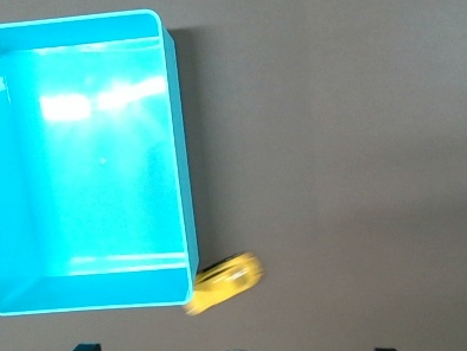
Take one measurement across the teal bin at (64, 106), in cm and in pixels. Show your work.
Actual size ≈ 32.2 cm
Edge pixels: (52, 19), (84, 308)
Apparent size = √((84 − 52)² + (308 − 19)²) = 291 px
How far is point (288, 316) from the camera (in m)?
0.631
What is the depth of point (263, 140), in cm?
58.3
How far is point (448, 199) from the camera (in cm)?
59.2
